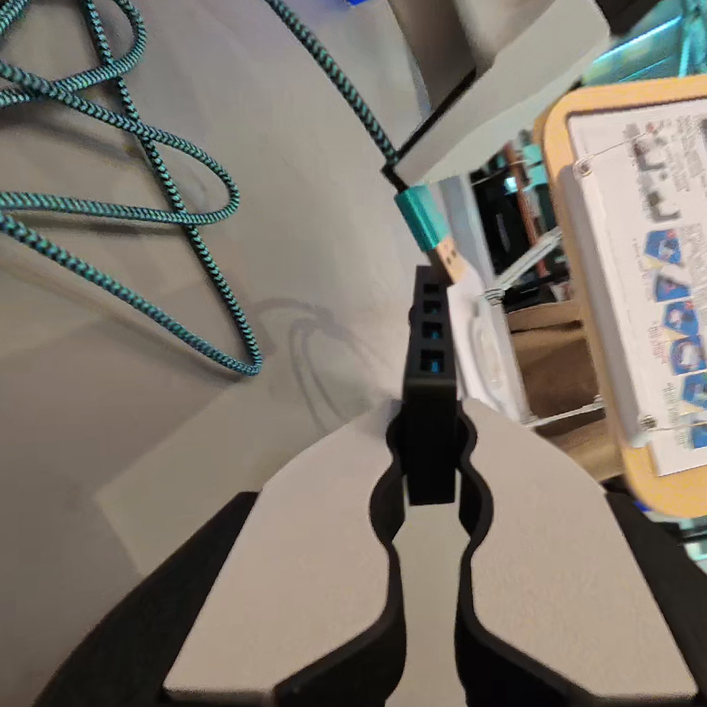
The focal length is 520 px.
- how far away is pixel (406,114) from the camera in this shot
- 541 mm
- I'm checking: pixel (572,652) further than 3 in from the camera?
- no
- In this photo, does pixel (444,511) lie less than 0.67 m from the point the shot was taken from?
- yes
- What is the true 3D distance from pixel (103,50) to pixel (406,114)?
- 395 mm
